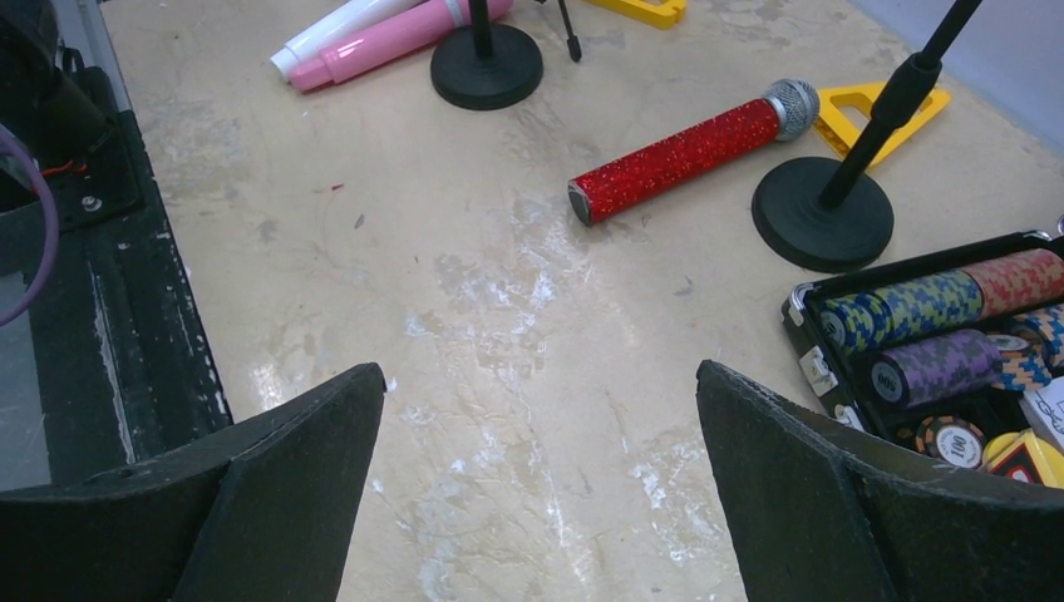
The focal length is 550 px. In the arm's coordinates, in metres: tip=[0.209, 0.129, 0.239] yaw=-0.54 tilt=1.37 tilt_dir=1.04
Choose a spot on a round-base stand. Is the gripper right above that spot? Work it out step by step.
Round-base stand: pixel (826, 238)
Where the gripper would land: (544, 542)
Offset right in the picture ≈ 0.220 m
Offset up in the picture ≈ 0.213 m
Picture right, in the arm's axes = (cos(yaw), sin(yaw)) = (cos(-0.54), sin(-0.54)) = (0.858, -0.514)
Picture up, in the arm's axes = (-sin(yaw), cos(yaw)) = (0.514, 0.858)
Move = offset right × picture right + offset up × picture up = 0.220 × (0.858, -0.514) + 0.213 × (0.514, 0.858) = (0.298, 0.070) m
New position = tip + move = (0.209, 0.129) + (0.298, 0.070) = (0.507, 0.199) m
Length of the move = √(0.298² + 0.070²) = 0.306 m
Lined up (within 0.02 m)? 0.306 ≥ 0.02, so no
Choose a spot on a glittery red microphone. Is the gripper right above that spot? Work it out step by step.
Glittery red microphone: pixel (615, 187)
Where the gripper would land: (544, 542)
Offset right in the picture ≈ 0.056 m
Offset up in the picture ≈ 0.249 m
Picture right, in the arm's axes = (cos(yaw), sin(yaw)) = (cos(-0.54), sin(-0.54)) = (0.858, -0.514)
Picture up, in the arm's axes = (-sin(yaw), cos(yaw)) = (0.514, 0.858)
Move = offset right × picture right + offset up × picture up = 0.056 × (0.858, -0.514) + 0.249 × (0.514, 0.858) = (0.176, 0.185) m
New position = tip + move = (0.209, 0.129) + (0.176, 0.185) = (0.385, 0.314) m
Length of the move = √(0.176² + 0.185²) = 0.255 m
Lined up (within 0.02 m)? 0.255 ≥ 0.02, so no
